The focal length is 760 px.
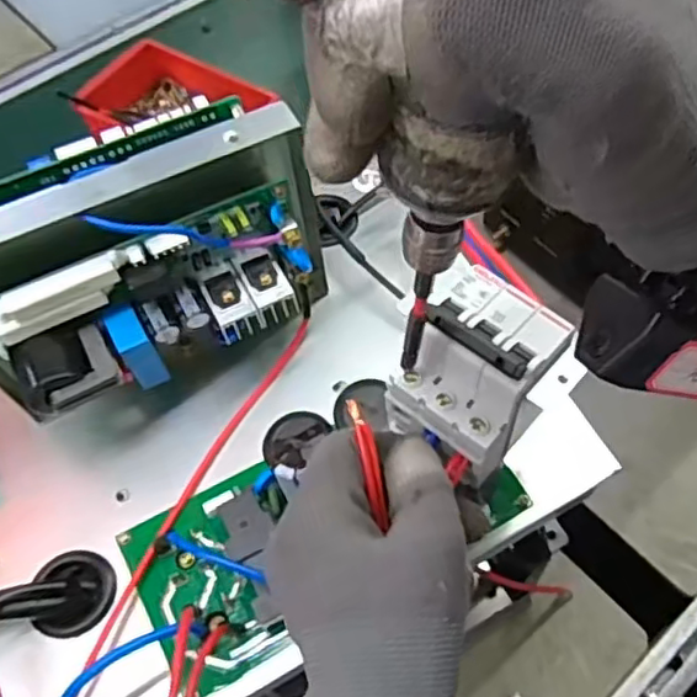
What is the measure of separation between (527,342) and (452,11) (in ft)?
0.64

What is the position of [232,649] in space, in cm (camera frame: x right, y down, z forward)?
(-5.5, 14.8, 37.7)

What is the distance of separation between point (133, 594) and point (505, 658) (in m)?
0.34

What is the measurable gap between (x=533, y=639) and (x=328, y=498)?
403 mm

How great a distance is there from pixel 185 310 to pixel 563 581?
0.41 m

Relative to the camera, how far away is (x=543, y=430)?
430 millimetres

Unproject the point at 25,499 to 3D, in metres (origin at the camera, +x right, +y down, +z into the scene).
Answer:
(-0.174, 0.084, 0.441)

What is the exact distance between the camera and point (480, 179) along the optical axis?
185 mm

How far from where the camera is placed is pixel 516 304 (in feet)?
1.04

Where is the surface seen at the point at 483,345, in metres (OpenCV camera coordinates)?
(0.055, -0.001, 0.298)

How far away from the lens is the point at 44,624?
0.40 meters

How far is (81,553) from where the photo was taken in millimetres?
409

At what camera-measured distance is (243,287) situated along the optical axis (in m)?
0.40

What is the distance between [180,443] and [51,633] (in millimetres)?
120

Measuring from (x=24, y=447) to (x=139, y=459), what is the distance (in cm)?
6.5

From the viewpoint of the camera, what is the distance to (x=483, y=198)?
0.19m

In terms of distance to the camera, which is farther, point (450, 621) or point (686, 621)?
point (686, 621)

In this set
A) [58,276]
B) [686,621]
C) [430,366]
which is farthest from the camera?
[686,621]

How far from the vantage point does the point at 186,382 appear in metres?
0.47

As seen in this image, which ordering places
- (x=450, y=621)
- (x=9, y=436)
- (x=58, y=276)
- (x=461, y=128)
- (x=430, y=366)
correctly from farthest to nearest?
1. (x=9, y=436)
2. (x=58, y=276)
3. (x=430, y=366)
4. (x=450, y=621)
5. (x=461, y=128)

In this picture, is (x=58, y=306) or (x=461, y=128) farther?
(x=58, y=306)

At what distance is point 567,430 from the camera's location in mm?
424

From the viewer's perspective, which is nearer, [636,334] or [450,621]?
[636,334]
